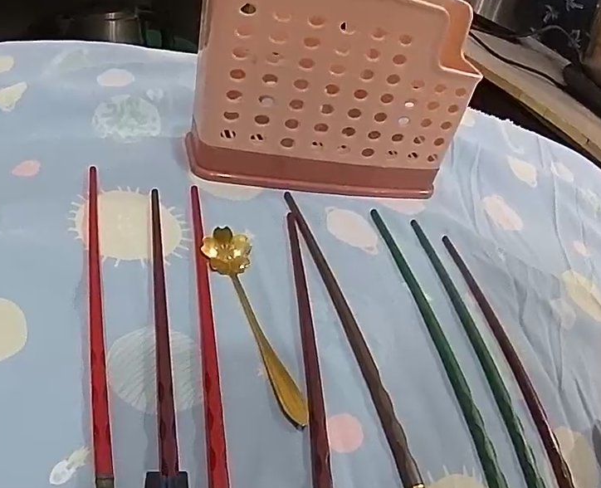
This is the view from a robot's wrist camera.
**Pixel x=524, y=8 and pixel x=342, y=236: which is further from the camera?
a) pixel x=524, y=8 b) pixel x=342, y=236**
a

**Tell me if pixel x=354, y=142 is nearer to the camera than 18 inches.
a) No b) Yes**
b

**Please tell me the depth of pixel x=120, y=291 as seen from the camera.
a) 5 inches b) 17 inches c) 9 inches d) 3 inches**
c

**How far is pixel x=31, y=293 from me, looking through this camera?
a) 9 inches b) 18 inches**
a

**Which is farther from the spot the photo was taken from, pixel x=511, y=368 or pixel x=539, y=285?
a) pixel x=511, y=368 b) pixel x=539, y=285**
b

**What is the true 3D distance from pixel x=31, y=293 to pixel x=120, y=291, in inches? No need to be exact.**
2 inches

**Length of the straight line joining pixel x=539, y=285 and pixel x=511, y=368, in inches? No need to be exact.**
4 inches

